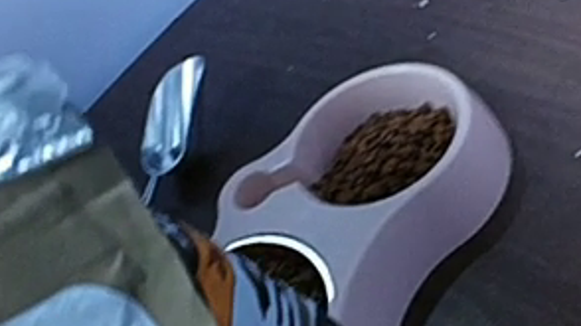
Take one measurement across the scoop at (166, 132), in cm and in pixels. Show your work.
Actual size ≈ 12.1 cm
Opposite edges: (155, 190), (181, 62)
Size in the image = sqrt((181 - 155)^2 + (190 - 62)^2) = 131 px
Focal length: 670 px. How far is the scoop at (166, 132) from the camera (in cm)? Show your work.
Depth = focal length * actual size / size in the image = 670 * 12.1 / 131 = 61.9 cm
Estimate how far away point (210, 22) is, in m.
0.777
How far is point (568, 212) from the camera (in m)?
0.400
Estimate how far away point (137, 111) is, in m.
0.732
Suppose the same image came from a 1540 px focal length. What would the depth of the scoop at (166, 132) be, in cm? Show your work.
Depth = focal length * actual size / size in the image = 1540 * 12.1 / 131 = 142.2 cm
